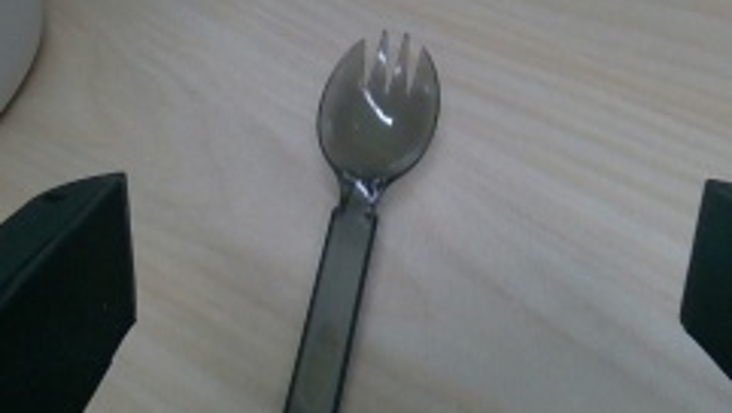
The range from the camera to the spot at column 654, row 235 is 6.4in.
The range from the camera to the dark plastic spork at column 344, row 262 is 6.1in.
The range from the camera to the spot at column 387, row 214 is 6.5in.
